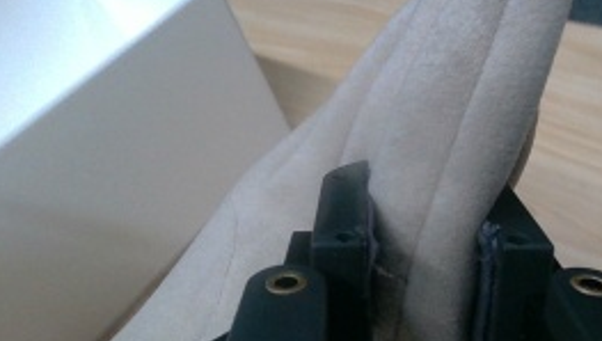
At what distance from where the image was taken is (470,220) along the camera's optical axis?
8.0 centimetres

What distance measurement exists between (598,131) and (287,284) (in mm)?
316

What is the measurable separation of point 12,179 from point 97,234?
0.202 feet

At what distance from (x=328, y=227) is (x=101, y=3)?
46.5 centimetres

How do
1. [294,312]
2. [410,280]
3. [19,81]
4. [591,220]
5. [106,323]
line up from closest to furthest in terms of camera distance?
[294,312] → [410,280] → [591,220] → [106,323] → [19,81]

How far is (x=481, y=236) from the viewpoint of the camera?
0.260 feet

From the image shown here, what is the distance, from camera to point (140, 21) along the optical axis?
0.443m

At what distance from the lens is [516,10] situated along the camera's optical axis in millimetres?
73

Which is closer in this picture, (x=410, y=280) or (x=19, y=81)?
(x=410, y=280)

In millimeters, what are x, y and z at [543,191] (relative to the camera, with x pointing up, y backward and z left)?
(-13, -299, -154)

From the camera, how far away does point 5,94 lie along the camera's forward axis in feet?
1.484

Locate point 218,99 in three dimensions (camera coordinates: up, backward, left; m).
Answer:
(0.047, -0.342, 0.053)

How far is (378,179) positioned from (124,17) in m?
0.434

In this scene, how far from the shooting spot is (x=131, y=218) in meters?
0.329

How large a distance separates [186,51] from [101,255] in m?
0.136

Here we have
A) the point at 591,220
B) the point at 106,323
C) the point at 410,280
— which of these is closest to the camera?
the point at 410,280

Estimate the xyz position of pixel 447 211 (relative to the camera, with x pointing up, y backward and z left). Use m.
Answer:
(-0.007, -0.080, -0.024)

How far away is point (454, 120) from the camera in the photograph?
0.079 m

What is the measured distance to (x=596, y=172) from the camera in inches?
11.56

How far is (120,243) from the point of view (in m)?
0.329

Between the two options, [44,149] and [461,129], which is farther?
[44,149]

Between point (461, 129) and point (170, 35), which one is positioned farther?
point (170, 35)

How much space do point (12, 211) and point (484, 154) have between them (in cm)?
26.7
